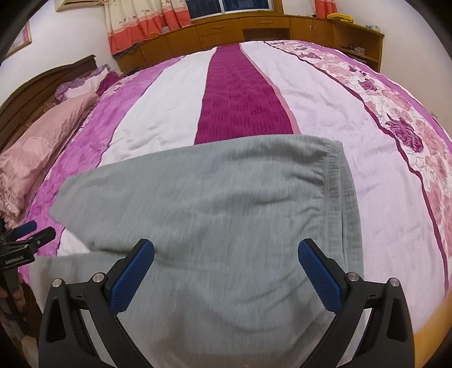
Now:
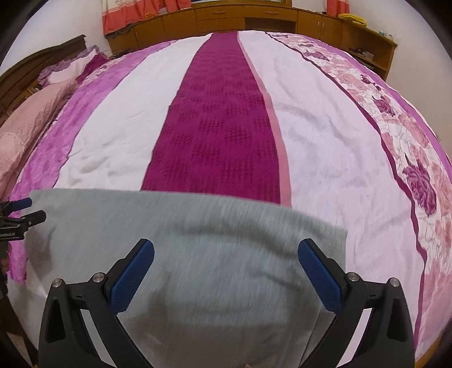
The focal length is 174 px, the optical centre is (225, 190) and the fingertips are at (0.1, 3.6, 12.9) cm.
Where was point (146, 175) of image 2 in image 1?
[196, 137]
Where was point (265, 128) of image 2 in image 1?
[278, 105]
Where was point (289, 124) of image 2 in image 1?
[294, 101]
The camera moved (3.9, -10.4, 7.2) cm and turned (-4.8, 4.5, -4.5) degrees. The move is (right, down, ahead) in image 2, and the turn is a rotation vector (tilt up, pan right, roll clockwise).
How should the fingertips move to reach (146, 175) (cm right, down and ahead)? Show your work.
In image 1: (196, 137)
Lens distortion: small
Without the rotation = (196, 137) rotated by (4.8, -4.5, 4.5) degrees = (186, 117)
Disparity in y = 117 - 175 = -58 px
Pixels from centre = 117 - 190 = -73 px
Depth = (focal length * move down - pixels from centre * move ahead) / disparity = (174 * (-10.4) - (-73) * 7.2) / (-58) = (-1809.6 - (-525.6)) / (-58) = -1284 / (-58) = 22.1 cm
Right of the camera: about -10.9 cm
Down from the camera: about -2.1 cm
From the fingertips = (right, down, depth) - fingertips = (-10.9, -2.1, 22.1) - (0.1, 3.6, 12.9) = (-11.0, -5.7, 9.2) cm
Would closing now pinch that exact spot? no
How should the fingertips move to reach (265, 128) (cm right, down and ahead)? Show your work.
In image 1: (278, 105)
Lens distortion: too large to triangulate
Depth: about 23.5 cm
Right of the camera: about 5.7 cm
Down from the camera: about -8.9 cm
From the fingertips = (right, down, depth) - fingertips = (5.7, -8.9, 23.5) - (0.1, 3.6, 12.9) = (5.6, -12.5, 10.6) cm
Would closing now pinch that exact spot? no
